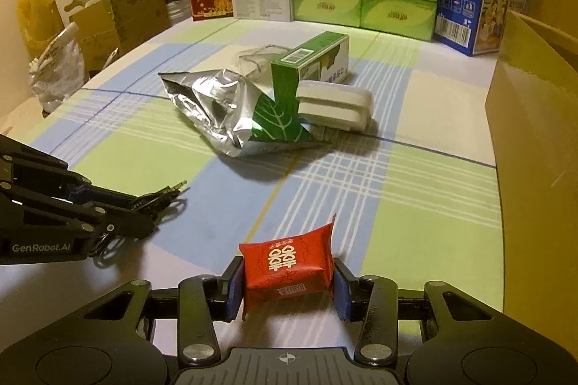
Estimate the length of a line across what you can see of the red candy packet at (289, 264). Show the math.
Physical size: about 2.7 cm
Edge pixels: (283, 238), (297, 295)
Size in pixels = sqrt((297 - 283)^2 + (295 - 238)^2) = 59 px
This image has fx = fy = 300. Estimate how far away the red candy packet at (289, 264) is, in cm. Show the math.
Distance from the camera = focal length * physical size / size in pixels = 300 * 2.7 / 59 = 13.7 cm
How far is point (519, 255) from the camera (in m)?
0.143
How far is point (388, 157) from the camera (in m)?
0.246
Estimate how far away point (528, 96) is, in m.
0.162
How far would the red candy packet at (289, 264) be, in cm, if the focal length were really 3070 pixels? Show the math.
Distance from the camera = focal length * physical size / size in pixels = 3070 * 2.7 / 59 = 140.5 cm
